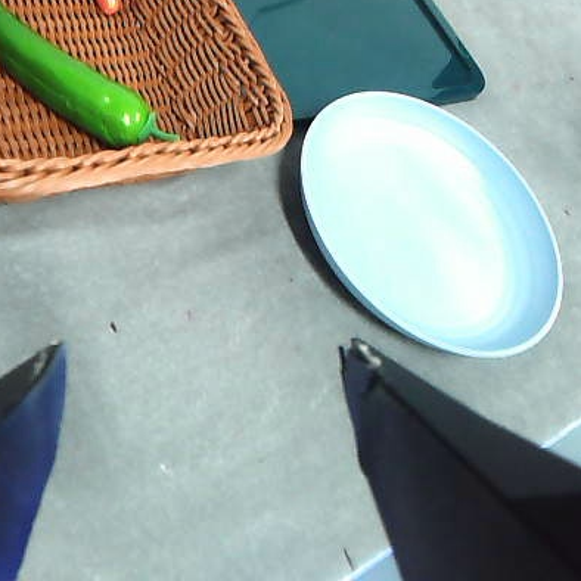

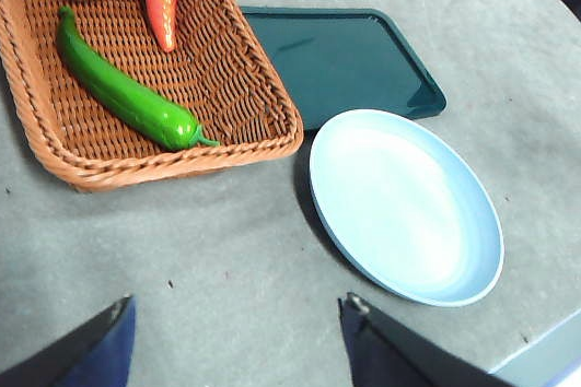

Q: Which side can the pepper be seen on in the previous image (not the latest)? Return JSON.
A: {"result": "left"}
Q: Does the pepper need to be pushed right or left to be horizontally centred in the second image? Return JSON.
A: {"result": "right"}
